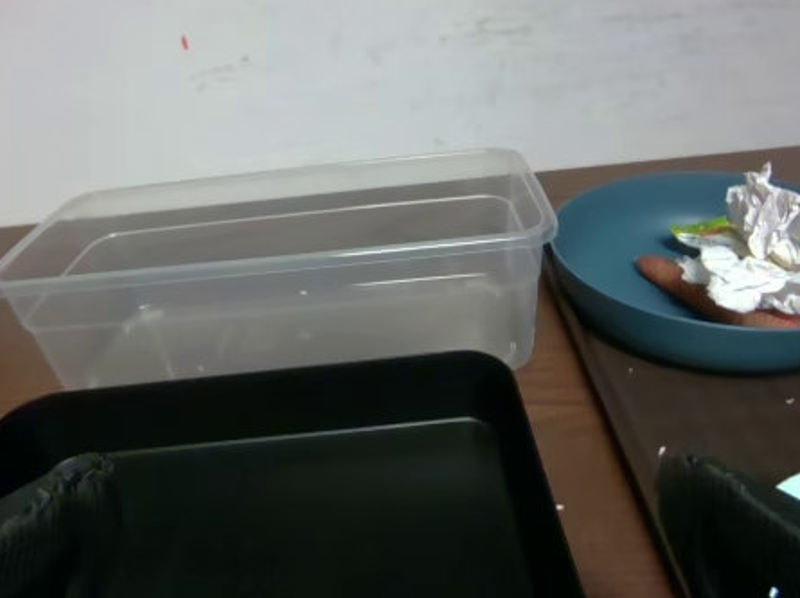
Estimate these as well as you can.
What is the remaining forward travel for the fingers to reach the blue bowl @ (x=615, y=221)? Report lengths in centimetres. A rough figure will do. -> 35 centimetres along the approach axis.
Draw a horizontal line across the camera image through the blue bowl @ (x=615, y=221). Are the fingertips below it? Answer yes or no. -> Yes.
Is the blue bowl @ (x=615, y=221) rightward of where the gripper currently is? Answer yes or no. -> yes
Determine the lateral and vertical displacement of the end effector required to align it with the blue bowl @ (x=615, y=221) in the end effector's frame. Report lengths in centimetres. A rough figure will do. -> You'd move 18 centimetres to the right and 9 centimetres down.
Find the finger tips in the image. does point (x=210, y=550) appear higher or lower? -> Point (x=210, y=550) is lower in the image.
